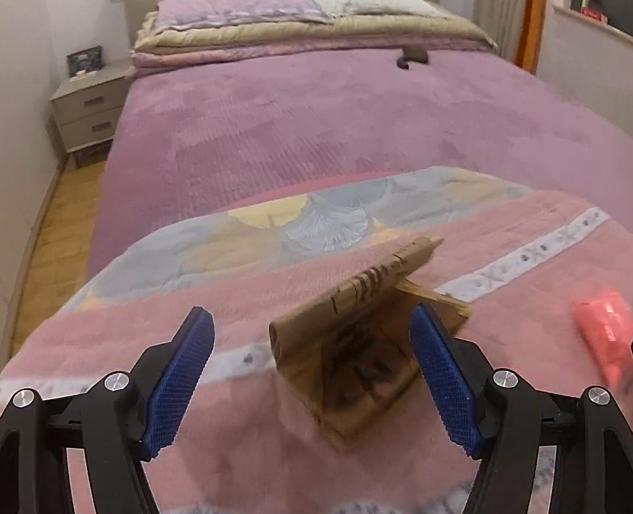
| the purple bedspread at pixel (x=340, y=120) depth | 75.2 cm |
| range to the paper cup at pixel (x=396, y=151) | Not visible |
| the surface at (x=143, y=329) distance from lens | 17.2 cm |
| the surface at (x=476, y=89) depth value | 97.8 cm |
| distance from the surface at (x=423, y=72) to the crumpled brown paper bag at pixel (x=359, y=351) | 117.4 cm |
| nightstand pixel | (x=86, y=109) |
